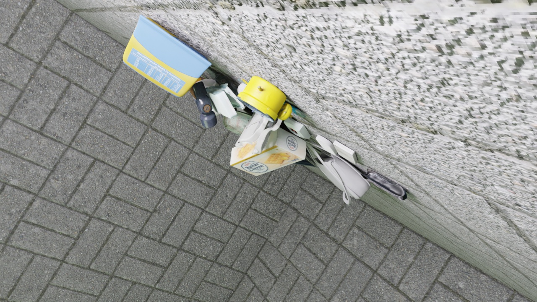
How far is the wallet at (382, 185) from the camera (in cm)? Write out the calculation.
Endpoints: (363, 173), (407, 198)
True size ≈ 12.4 cm
Size in pixels = sqrt((407 - 363)^2 + (198 - 173)^2) = 51 px
Focal length ≈ 380 px
Depth = focal length * true size / size in pixels = 380 * 12.4 / 51 = 92.4 cm
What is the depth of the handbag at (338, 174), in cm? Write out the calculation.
Endpoints: (316, 137), (363, 195)
True size ≈ 22.1 cm
Size in pixels = sqrt((363 - 316)^2 + (195 - 137)^2) = 75 px
Depth = focal length * true size / size in pixels = 380 * 22.1 / 75 = 112.0 cm
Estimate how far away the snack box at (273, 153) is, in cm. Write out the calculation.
Endpoints: (231, 165), (304, 140)
True size ≈ 21.5 cm
Size in pixels = sqrt((304 - 231)^2 + (165 - 140)^2) = 77 px
Depth = focal length * true size / size in pixels = 380 * 21.5 / 77 = 106.1 cm
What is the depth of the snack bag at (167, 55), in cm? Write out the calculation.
Endpoints: (131, 36), (195, 82)
True size ≈ 16.5 cm
Size in pixels = sqrt((195 - 131)^2 + (82 - 36)^2) = 79 px
Depth = focal length * true size / size in pixels = 380 * 16.5 / 79 = 79.4 cm
